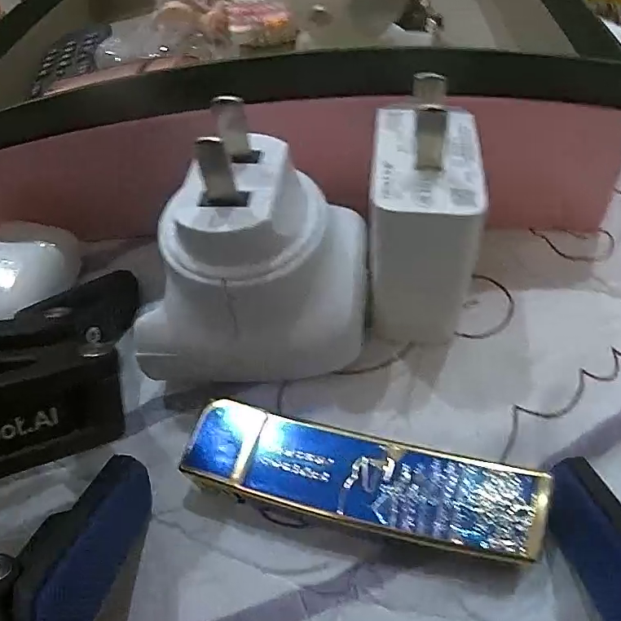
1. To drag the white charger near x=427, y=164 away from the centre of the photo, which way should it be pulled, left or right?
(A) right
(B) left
A
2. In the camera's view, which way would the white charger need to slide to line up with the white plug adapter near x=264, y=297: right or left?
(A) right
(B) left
B
